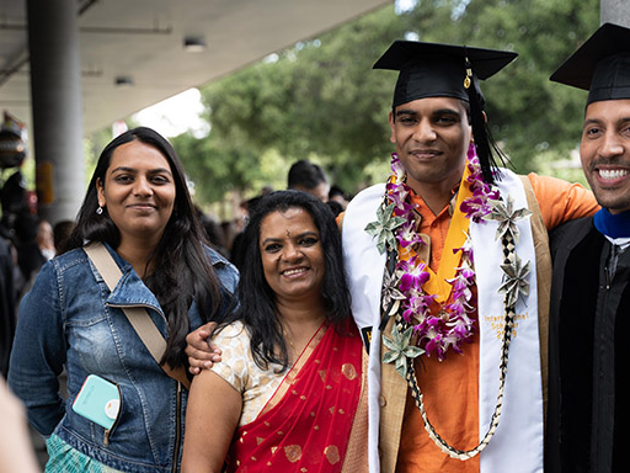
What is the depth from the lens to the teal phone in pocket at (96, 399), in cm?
259.6
